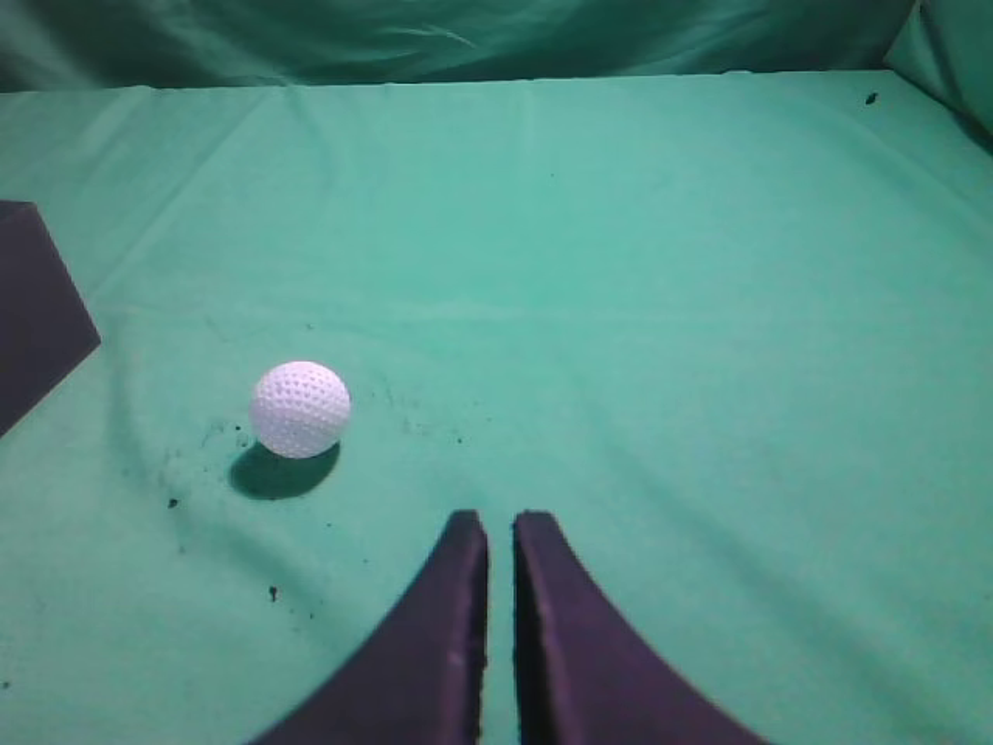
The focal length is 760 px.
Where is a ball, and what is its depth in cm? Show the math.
Location: (300, 410)
Endpoints: (250, 409), (351, 409)
Span in pixels = 351 - 250 = 101 px
Real span ≈ 3.9 cm
Distance = focal length · real span / span in pixels = 760 · 3.9 / 101 = 29.3 cm
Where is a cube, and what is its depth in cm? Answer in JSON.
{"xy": [39, 325], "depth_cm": 35.3}
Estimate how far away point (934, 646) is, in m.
0.235
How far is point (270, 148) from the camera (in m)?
0.578
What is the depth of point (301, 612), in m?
0.259
